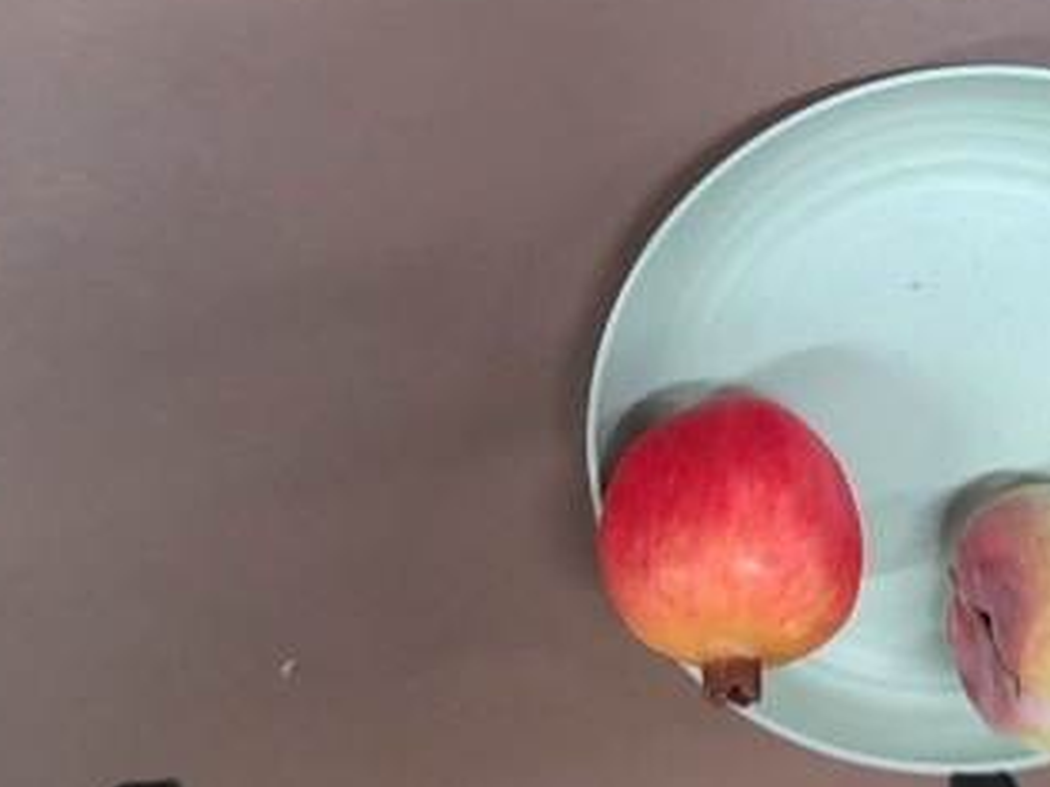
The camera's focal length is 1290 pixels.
### Across, is the fruit bigger than 1.4 inches? Reply YES or NO.
YES

### Along the viewing direction, how far away is the plate?
Roughly 15.1 inches.

### Estimate the distance between the camera and the fruit.
Somewhere near 13.7 inches.

